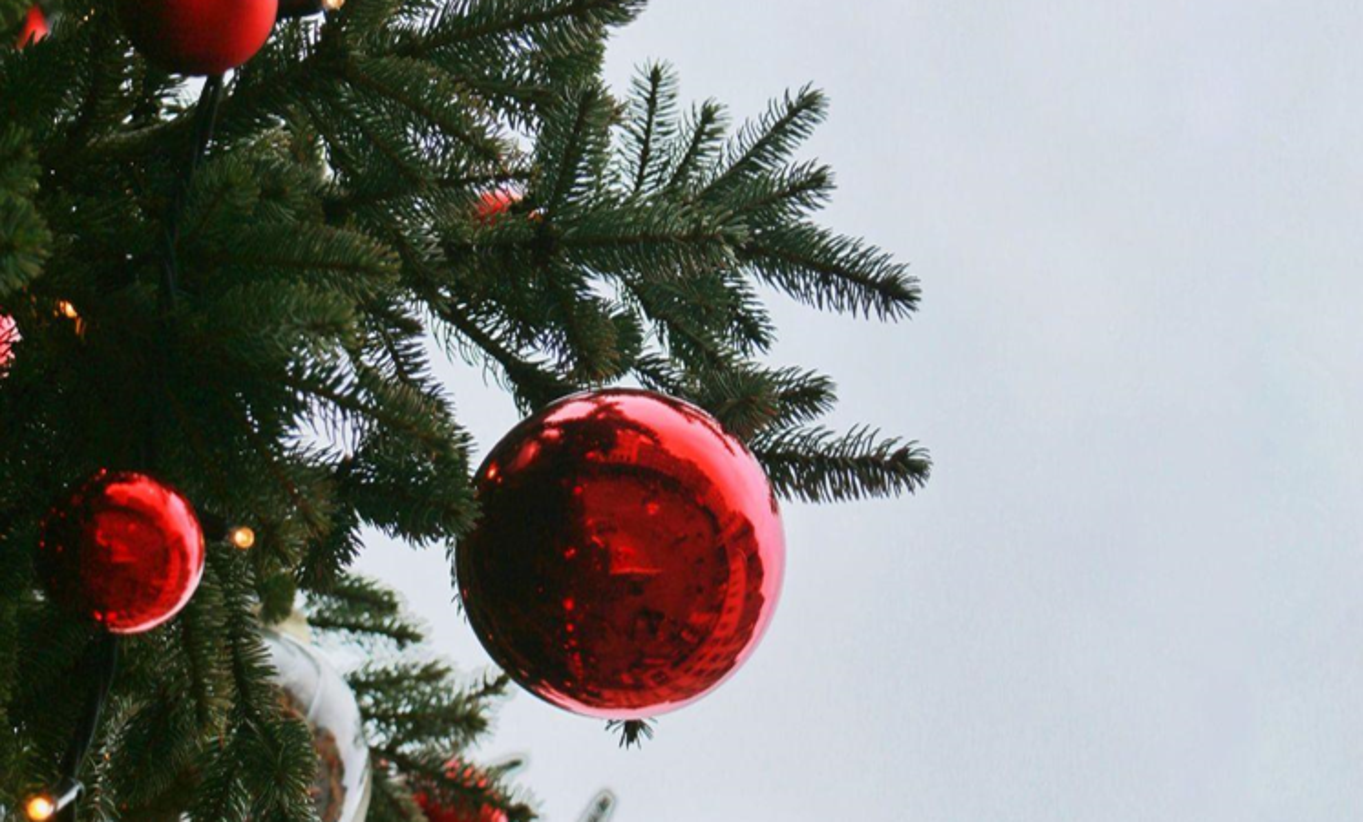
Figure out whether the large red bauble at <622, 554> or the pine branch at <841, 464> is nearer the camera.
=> The large red bauble
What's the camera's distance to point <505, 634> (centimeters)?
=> 84.1 cm
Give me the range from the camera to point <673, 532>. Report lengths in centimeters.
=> 81.9 cm
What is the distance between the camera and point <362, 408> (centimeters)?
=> 77.3 cm
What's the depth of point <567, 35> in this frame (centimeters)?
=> 91.7 cm
